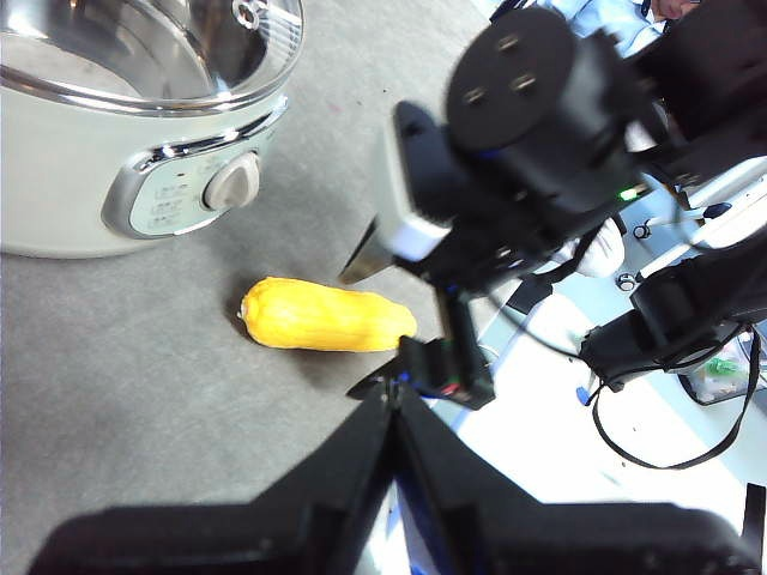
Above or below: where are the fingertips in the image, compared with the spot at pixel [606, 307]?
The fingertips appear below the spot at pixel [606, 307] in the image.

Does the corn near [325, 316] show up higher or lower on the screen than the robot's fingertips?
In the camera image, the corn near [325, 316] appears higher than the robot's fingertips.

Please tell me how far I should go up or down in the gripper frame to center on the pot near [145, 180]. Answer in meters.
Go 0.030 meters up.

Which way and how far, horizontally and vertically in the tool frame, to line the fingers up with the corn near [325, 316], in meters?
Go 0.044 meters left and 0.070 meters down.

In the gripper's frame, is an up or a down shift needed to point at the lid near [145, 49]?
Go up.

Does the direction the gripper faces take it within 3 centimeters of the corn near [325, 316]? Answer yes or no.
No

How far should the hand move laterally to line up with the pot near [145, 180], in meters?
0.115 meters left, more or less.

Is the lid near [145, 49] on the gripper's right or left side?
For the lid near [145, 49], it's left.

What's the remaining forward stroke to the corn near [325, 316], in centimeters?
21.0 centimeters from the fingertips.

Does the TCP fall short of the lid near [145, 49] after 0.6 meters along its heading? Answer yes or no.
No

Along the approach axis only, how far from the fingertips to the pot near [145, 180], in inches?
That'd be 5.6 inches.

